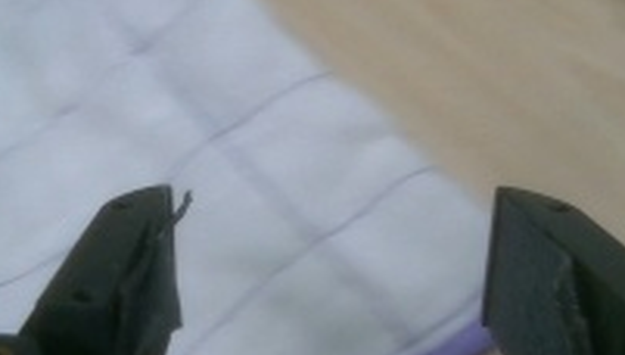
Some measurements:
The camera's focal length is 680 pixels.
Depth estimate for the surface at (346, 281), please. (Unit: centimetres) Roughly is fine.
17
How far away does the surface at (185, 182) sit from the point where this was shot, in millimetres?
190
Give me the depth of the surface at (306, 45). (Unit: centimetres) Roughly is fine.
23
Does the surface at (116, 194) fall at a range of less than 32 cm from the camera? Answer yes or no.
Yes.
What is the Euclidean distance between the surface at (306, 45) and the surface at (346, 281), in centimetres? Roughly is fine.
10
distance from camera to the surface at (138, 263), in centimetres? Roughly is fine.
8
